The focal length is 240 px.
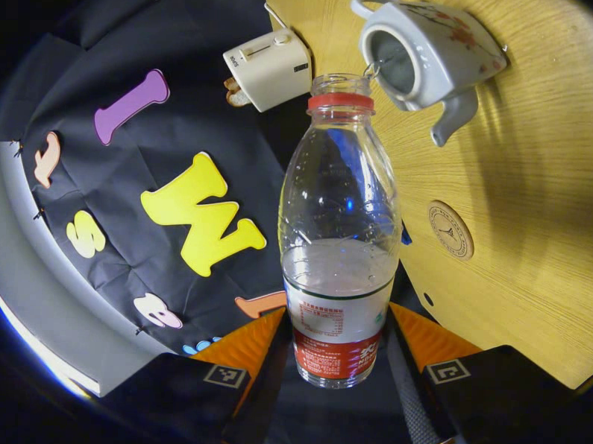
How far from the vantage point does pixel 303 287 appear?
0.336 ft

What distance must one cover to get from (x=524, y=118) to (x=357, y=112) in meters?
0.12

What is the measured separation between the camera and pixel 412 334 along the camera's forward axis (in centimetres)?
9.3

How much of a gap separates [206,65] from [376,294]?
29.23 inches

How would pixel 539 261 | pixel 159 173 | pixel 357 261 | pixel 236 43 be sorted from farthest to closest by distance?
pixel 159 173 → pixel 236 43 → pixel 539 261 → pixel 357 261

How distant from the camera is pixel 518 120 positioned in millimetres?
95

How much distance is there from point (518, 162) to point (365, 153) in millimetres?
142

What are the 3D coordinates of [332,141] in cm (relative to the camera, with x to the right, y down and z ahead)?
(1.4, -3.8, 9.4)

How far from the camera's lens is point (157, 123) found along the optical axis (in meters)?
0.57

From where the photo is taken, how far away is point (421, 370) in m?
0.06

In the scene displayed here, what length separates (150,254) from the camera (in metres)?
0.75

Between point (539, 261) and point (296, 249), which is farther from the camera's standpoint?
point (539, 261)

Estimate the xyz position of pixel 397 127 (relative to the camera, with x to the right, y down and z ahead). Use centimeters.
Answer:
(13.7, -15.1, 28.7)

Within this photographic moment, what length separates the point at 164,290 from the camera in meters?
0.80

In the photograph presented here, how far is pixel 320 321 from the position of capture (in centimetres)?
10.2

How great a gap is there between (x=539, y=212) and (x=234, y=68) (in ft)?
1.60

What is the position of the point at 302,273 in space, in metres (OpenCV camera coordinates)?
(0.002, 0.025, 0.102)

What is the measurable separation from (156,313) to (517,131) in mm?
1217

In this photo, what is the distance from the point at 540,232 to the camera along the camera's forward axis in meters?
0.12

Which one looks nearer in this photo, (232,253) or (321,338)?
(321,338)

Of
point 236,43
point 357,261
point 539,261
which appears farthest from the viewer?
point 236,43

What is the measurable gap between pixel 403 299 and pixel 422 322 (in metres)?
0.78

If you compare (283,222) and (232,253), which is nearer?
(283,222)
